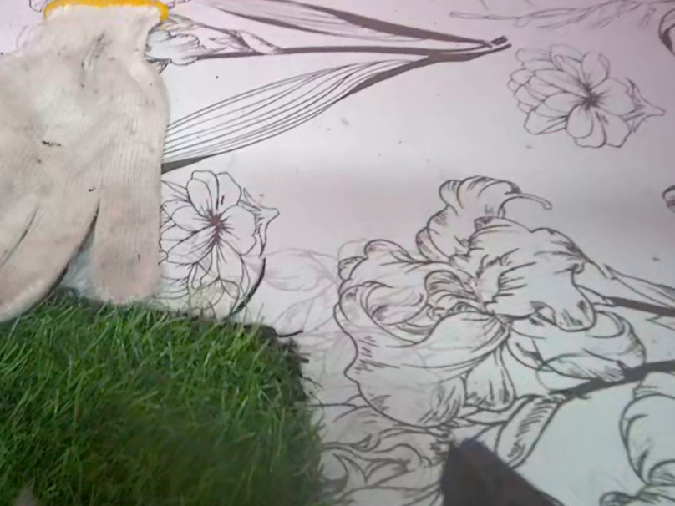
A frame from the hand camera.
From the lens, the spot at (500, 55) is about 0.305 m away.
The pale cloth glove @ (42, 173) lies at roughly 0.230 m from the camera.
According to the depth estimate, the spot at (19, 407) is 0.170 m from the camera.
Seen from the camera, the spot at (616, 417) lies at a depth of 0.207 m.
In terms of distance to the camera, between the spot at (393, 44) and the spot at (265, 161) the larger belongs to the spot at (393, 44).
